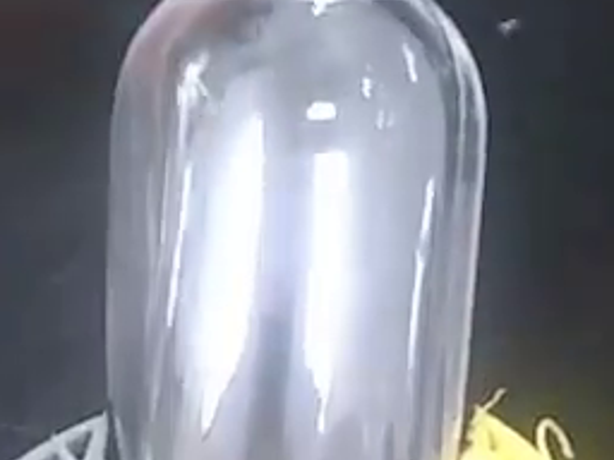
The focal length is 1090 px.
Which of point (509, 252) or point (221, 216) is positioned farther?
point (509, 252)

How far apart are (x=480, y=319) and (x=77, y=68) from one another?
8.0 centimetres

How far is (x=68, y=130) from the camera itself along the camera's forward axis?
0.589 ft

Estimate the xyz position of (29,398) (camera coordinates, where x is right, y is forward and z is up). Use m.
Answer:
(-0.047, 0.183, -0.029)

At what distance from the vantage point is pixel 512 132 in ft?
0.604

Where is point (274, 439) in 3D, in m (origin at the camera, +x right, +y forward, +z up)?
(-0.003, 0.105, -0.020)

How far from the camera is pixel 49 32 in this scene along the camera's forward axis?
17.7 centimetres

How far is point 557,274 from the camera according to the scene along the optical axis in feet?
0.613

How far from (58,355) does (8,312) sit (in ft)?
0.036

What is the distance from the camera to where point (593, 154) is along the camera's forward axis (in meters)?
0.185

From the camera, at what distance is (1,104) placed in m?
0.178

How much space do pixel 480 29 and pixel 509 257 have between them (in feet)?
0.125

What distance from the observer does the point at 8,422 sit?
0.602 feet

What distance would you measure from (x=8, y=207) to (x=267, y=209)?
8.7cm

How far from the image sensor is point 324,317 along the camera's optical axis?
0.346ft

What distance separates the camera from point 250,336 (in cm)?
10.6

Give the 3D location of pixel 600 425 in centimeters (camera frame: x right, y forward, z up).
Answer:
(5.1, 19.0, -3.4)

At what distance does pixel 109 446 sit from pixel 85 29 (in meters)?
0.085

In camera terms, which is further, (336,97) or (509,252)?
(509,252)

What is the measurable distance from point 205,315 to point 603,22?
0.343ft
